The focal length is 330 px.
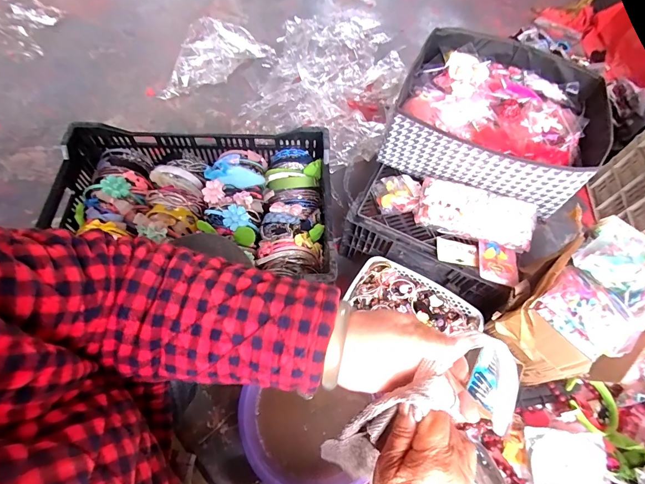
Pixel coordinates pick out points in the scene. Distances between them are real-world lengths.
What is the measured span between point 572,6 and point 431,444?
6.858 feet

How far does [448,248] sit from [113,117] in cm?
115.9

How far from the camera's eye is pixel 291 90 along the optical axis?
1.04m

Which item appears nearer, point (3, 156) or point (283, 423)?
point (283, 423)

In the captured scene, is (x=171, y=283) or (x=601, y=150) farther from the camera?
(x=601, y=150)

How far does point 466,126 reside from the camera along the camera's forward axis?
2.235 feet

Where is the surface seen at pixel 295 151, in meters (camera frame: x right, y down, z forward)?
(-0.069, -0.230, 0.859)

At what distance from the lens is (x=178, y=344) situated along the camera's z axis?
0.875 ft

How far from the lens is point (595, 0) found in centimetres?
151.0

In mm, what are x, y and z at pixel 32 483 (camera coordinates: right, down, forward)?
(-141, 118, 159)

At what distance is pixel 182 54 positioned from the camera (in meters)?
1.15

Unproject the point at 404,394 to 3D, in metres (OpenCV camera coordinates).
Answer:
(0.069, 0.128, 0.278)

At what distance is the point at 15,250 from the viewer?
0.22m

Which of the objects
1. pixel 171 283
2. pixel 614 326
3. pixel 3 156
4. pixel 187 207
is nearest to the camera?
pixel 171 283

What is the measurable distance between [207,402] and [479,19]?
6.420 ft

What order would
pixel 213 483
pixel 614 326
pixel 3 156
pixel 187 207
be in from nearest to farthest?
pixel 614 326, pixel 213 483, pixel 187 207, pixel 3 156

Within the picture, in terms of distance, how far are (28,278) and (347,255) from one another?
0.72 m

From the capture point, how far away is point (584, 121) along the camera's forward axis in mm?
716

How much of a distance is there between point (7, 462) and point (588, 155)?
2.955ft

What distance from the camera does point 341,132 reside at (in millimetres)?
1084

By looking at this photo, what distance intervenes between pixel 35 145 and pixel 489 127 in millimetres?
1343

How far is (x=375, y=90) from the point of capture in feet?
3.97

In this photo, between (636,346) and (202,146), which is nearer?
(636,346)
